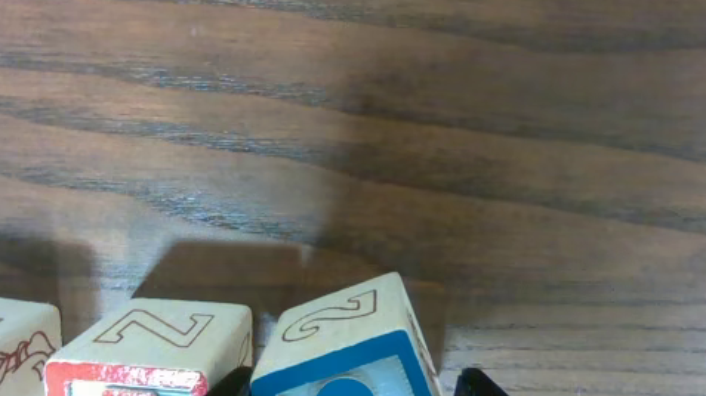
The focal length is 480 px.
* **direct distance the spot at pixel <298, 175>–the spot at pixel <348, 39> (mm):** 30
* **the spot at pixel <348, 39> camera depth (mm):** 100
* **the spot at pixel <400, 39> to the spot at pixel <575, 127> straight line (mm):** 41
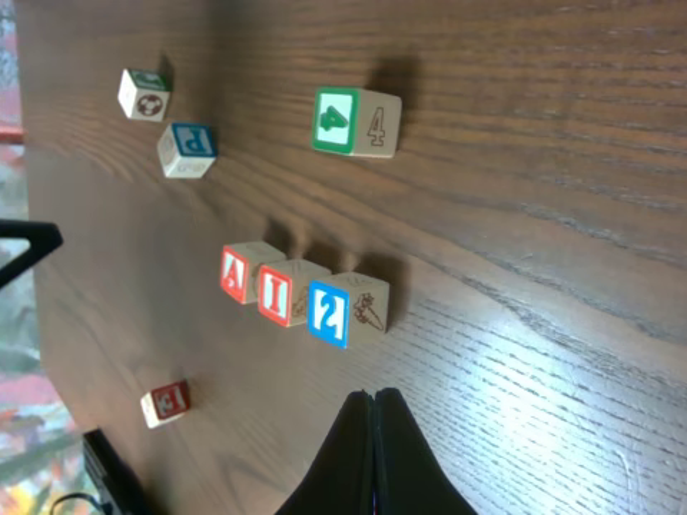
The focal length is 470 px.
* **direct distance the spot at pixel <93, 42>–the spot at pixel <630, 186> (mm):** 564
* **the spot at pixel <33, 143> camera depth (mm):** 774
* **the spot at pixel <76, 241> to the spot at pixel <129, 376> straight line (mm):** 223
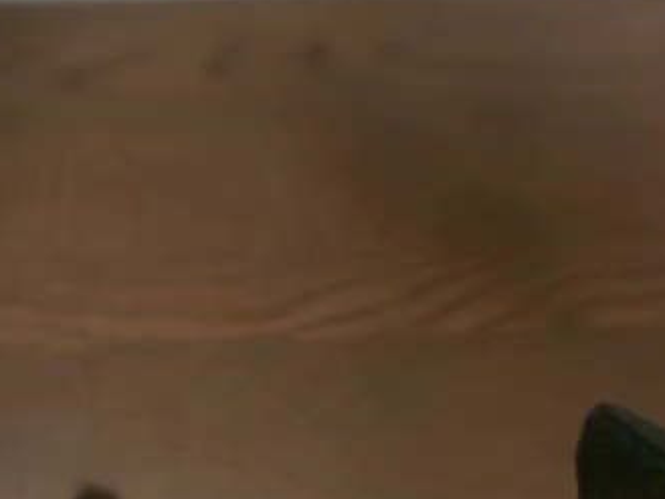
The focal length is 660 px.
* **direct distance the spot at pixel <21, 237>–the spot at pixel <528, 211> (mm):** 419
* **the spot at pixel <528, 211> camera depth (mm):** 571
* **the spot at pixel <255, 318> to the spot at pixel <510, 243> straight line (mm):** 217
